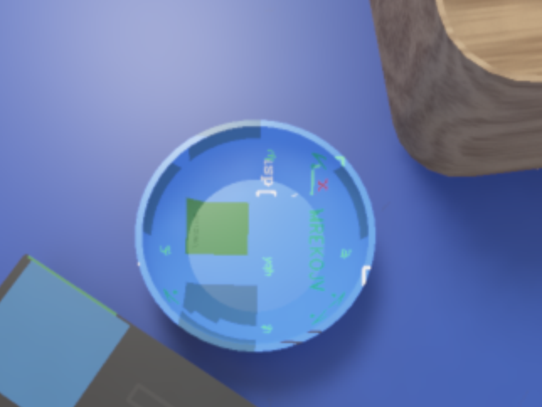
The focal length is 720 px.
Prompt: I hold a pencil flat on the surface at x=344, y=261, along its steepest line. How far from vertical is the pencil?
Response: Approximately 42°

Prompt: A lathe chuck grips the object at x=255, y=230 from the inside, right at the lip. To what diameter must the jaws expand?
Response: Approximately 3.3 inches

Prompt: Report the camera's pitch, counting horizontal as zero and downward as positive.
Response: Approximately 72°

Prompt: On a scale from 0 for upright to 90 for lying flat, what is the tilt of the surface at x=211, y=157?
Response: Approximately 37°

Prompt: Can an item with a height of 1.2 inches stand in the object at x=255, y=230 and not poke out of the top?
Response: No

